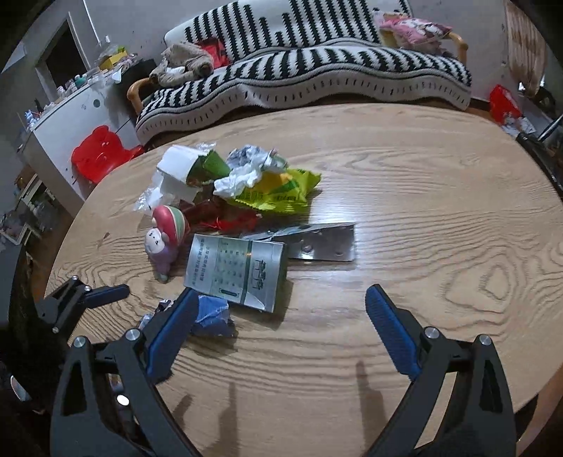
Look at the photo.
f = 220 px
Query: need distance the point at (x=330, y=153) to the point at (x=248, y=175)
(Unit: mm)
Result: 143 mm
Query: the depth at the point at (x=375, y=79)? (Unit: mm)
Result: 614 mm
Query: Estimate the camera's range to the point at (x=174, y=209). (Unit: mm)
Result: 212 mm
